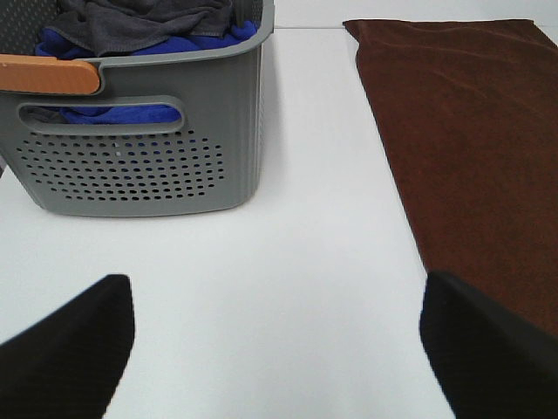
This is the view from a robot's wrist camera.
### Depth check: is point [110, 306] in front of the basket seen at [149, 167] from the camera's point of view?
Yes

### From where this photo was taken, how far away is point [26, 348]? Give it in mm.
79 millimetres

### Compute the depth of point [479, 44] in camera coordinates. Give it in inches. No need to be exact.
27 inches

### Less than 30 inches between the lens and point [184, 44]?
Yes

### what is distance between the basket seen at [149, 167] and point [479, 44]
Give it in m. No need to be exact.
0.57 metres

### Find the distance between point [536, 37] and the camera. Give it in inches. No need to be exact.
27 inches

